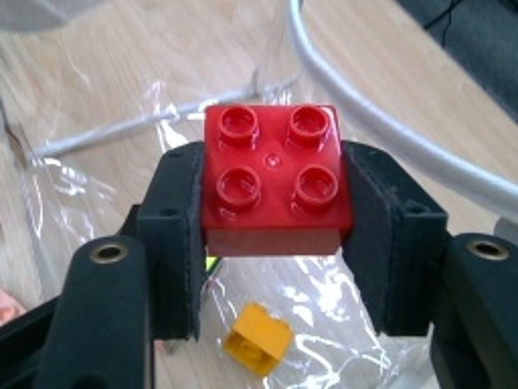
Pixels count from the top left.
- The orange brick at (260, 335) — how wide is it in reality? No need to be exact.
- Approximately 31 mm
- Which is nearer in depth, the red four-stud brick at (272, 177) or the orange brick at (260, 335)?
- The red four-stud brick
- Tell me the distance between the orange brick at (260, 335) and the red four-stud brick at (272, 177). No need to be exact.
- Approximately 175 mm
